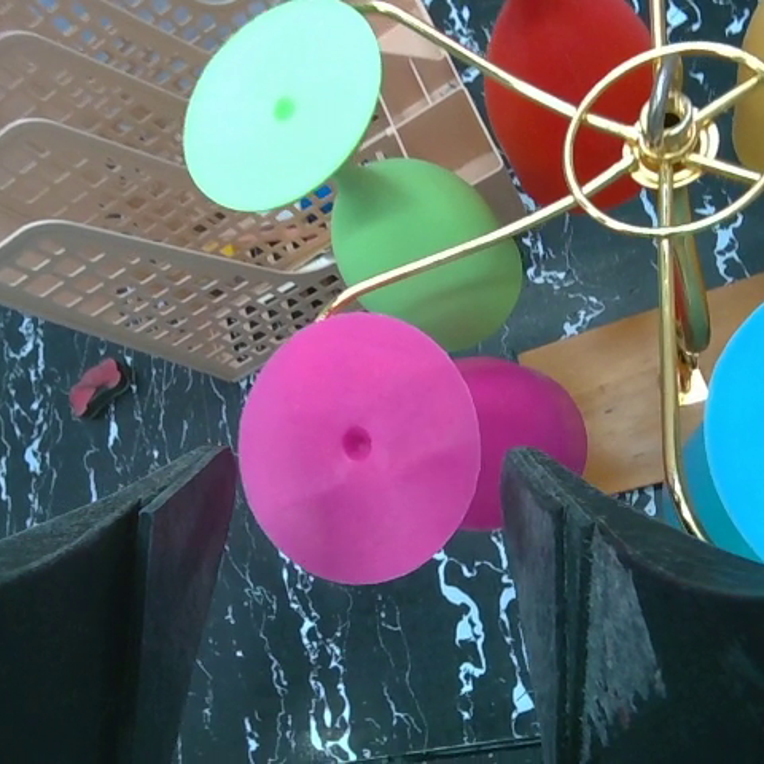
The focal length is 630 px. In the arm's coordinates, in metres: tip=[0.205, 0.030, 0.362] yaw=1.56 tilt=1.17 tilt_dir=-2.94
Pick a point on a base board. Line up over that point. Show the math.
Base board: pixel (608, 366)
Going straight down, the gripper lands at: (399, 467)
Gap right in the picture ≈ 0.028 m
Gap up in the picture ≈ 0.101 m
Picture right, in the arm's axes = (cos(yaw), sin(yaw)) = (cos(1.56), sin(1.56)) = (0.011, 1.000)
Picture up, in the arm's axes = (-sin(yaw), cos(yaw)) = (-1.000, 0.011)
Move = gap right · picture right + gap up · picture up = 0.028 · (0.011, 1.000) + 0.101 · (-1.000, 0.011) = (-0.101, 0.029) m
Goal = tip + move = (0.205, 0.030) + (-0.101, 0.029) = (0.104, 0.059) m
Distance to move = √((-0.101)² + 0.029²) = 0.105 m
Already lined up (within 0.02 m)? 0.105 ≥ 0.02, so no
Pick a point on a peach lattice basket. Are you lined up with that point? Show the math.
Peach lattice basket: pixel (99, 253)
Going straight down, the gripper lands at: (399, 467)
Gap right in the picture ≈ -0.249 m
Gap up in the picture ≈ 0.156 m
Picture right, in the arm's axes = (cos(yaw), sin(yaw)) = (cos(1.56), sin(1.56)) = (0.011, 1.000)
Picture up, in the arm's axes = (-sin(yaw), cos(yaw)) = (-1.000, 0.011)
Move = gap right · picture right + gap up · picture up = -0.249 · (0.011, 1.000) + 0.156 · (-1.000, 0.011) = (-0.159, -0.247) m
Goal = tip + move = (0.205, 0.030) + (-0.159, -0.247) = (0.046, -0.217) m
Distance to move = √((-0.159)² + (-0.247)²) = 0.294 m
Lined up (within 0.02 m)? 0.294 ≥ 0.02, so no
